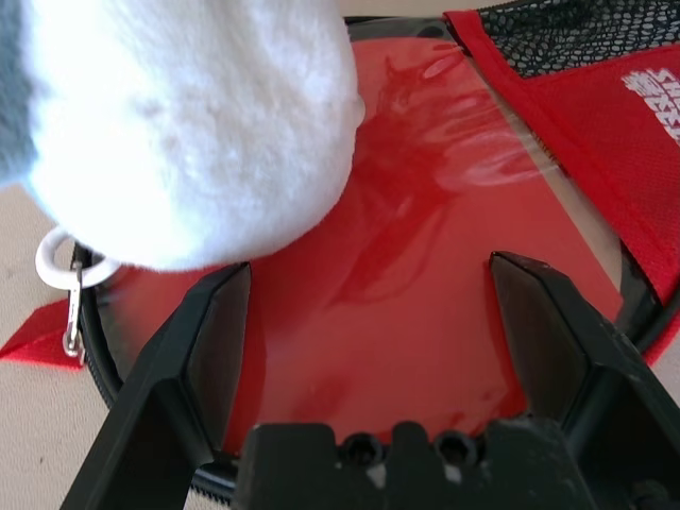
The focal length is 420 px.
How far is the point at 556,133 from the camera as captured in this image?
0.479 ft

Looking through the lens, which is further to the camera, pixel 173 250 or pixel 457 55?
pixel 457 55

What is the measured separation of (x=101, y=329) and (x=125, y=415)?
0.243 feet

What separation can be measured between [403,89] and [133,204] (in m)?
0.114

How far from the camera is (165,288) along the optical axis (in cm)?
13.6

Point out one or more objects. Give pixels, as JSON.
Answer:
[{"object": "white ring", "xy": [64, 260]}]

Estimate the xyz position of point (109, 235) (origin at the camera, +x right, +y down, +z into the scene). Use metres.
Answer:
(-0.051, -0.005, 0.092)

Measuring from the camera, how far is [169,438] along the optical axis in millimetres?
76

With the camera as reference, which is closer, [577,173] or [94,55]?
[94,55]

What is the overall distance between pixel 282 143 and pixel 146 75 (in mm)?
31

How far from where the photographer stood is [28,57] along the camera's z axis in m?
0.075

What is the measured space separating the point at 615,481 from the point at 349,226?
96 millimetres

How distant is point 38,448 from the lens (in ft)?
0.412

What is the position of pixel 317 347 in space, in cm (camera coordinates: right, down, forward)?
(-0.7, 2.7, 12.5)

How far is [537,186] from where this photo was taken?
0.141 m

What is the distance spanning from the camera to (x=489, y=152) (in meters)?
0.147

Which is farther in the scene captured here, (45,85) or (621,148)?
(621,148)

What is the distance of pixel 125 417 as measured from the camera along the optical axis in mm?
68
